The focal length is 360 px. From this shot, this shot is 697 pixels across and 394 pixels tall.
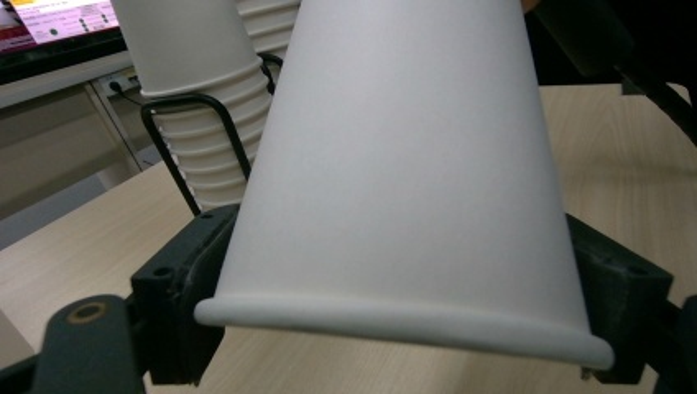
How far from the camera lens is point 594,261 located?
6.8cm

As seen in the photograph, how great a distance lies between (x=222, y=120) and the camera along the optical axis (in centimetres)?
23.1

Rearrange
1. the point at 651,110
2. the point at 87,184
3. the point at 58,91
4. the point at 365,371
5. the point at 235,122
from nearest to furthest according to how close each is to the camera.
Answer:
the point at 365,371
the point at 235,122
the point at 651,110
the point at 58,91
the point at 87,184

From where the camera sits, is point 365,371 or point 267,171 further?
point 365,371

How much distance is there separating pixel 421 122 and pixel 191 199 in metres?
0.264

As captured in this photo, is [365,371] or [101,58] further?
[101,58]

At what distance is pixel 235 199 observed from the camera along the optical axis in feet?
0.878

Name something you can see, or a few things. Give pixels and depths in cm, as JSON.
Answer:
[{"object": "cup", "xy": [411, 204], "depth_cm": 5.6}]

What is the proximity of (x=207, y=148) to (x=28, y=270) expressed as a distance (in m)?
0.258

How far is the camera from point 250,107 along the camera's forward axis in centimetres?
24.7

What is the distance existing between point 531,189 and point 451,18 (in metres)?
0.036

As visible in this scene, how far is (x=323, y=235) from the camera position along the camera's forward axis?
5.7cm

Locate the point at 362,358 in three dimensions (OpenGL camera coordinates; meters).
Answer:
(0.007, -0.087, -0.191)

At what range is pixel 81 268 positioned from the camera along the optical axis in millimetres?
326

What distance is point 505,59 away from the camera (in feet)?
0.230

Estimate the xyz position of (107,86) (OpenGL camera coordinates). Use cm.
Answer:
(-99.8, 46.1, -146.5)

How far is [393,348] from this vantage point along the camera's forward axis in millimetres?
192

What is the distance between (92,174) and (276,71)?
1563 millimetres
